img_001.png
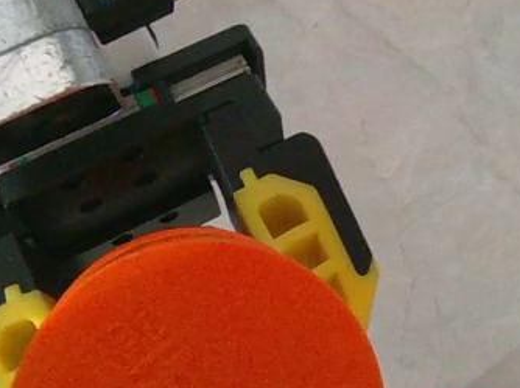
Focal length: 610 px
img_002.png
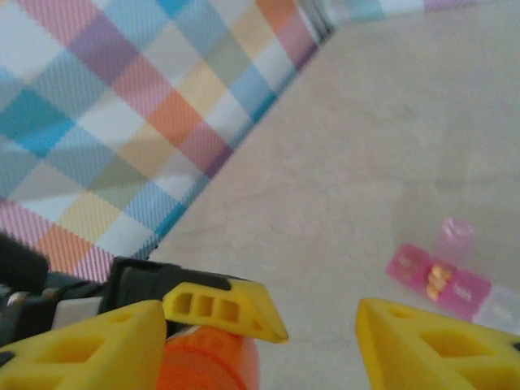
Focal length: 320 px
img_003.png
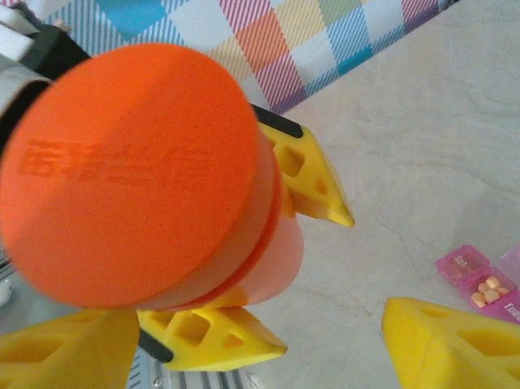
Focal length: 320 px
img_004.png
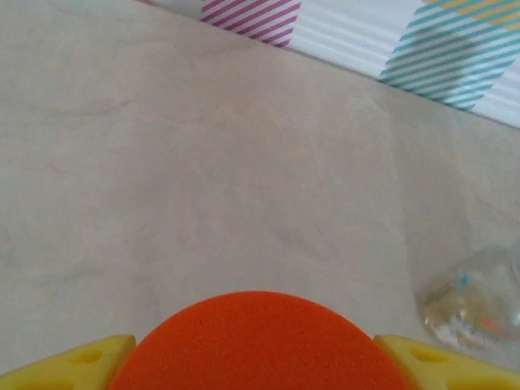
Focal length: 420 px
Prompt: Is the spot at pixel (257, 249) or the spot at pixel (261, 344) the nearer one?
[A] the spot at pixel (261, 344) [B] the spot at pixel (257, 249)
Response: [A]

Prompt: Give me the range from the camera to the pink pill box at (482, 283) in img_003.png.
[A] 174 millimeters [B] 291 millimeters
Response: [B]

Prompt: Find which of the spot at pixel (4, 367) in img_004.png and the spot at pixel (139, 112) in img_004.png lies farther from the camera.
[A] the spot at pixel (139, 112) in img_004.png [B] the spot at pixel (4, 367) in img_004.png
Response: [A]

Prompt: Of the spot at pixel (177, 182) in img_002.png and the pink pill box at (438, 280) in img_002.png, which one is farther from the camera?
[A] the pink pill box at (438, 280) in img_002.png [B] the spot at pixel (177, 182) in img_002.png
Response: [B]

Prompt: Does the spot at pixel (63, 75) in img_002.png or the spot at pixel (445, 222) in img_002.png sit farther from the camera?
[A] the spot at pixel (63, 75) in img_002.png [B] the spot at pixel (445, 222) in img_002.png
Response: [A]

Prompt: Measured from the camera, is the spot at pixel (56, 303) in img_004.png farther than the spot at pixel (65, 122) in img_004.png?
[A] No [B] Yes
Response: [A]

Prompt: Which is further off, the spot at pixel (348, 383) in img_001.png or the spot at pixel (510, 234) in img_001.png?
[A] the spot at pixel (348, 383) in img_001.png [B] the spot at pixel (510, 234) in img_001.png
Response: [B]

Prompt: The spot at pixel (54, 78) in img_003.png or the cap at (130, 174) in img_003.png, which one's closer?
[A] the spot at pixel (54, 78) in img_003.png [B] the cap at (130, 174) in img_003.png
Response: [B]

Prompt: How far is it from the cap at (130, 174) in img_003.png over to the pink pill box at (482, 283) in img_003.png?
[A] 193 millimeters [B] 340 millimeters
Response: [B]

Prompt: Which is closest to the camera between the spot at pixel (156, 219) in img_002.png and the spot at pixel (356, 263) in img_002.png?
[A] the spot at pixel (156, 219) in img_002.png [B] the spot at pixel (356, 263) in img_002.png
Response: [B]

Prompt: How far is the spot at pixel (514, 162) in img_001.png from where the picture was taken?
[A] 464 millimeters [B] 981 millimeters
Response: [A]

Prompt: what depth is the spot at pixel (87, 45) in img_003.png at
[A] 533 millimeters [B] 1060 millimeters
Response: [A]

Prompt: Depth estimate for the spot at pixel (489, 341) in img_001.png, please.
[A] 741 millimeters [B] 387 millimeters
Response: [B]

